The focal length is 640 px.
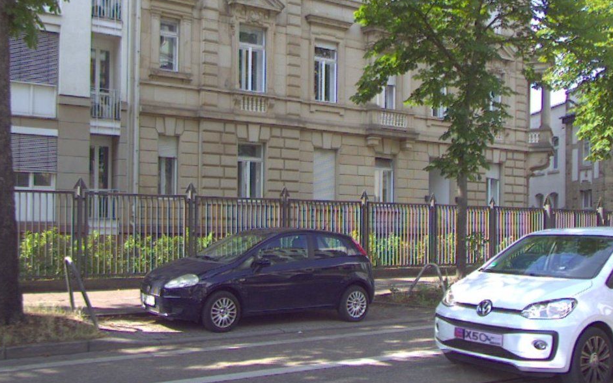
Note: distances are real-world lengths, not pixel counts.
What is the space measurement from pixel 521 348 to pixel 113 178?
15.8 meters

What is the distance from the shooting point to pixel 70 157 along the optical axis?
18.4 meters

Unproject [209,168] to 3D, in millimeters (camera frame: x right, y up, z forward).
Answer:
(-3246, 732, 21006)

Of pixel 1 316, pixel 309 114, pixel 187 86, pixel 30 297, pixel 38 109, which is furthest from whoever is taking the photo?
pixel 309 114

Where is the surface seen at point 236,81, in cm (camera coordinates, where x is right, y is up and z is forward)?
(-247, 371, 2242)

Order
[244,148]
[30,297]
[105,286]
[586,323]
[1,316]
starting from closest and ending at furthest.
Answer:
[586,323], [1,316], [30,297], [105,286], [244,148]

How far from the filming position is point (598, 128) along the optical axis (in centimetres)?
1959

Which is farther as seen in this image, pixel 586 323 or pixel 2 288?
pixel 2 288

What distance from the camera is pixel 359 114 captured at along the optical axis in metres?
25.1

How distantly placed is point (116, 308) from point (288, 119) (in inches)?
534

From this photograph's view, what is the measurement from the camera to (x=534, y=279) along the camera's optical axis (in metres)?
6.45

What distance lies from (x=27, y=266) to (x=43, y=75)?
778 cm

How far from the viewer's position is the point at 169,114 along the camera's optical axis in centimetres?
2039

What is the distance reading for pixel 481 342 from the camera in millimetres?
6360

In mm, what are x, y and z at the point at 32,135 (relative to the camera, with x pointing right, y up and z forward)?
(-7915, 1563, 17825)

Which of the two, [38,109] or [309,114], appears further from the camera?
[309,114]

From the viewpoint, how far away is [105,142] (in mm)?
19901

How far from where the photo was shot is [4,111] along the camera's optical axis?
802 centimetres

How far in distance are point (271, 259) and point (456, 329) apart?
4.05 meters

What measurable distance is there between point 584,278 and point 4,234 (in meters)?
6.68

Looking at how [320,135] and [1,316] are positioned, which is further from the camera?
[320,135]

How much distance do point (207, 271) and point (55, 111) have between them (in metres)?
11.4

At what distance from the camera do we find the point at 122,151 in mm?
19440
